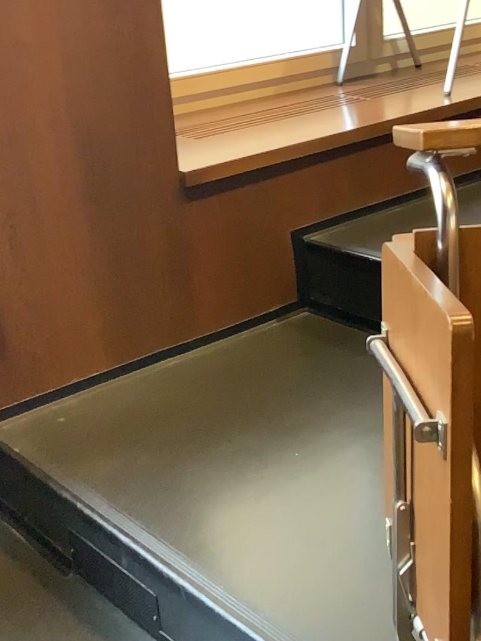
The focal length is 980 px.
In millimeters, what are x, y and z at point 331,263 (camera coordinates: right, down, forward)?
(242, -151, 2565)

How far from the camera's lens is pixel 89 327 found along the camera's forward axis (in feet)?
7.61

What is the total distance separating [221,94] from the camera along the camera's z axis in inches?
124

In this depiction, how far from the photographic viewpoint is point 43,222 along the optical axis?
217cm

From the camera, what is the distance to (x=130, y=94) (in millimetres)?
2230

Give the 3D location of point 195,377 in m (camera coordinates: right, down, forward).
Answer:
(-0.11, 0.14, 2.40)

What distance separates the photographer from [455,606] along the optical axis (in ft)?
3.30

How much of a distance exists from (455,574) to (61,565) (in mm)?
1156

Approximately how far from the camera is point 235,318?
8.62 ft

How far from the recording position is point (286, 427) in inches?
84.0

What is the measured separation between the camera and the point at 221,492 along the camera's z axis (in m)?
1.90

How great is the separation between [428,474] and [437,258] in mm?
246

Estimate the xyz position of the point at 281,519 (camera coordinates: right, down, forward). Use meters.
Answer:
(0.08, 0.36, 1.79)

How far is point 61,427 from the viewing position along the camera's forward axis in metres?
2.19

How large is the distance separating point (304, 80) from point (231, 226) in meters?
1.07
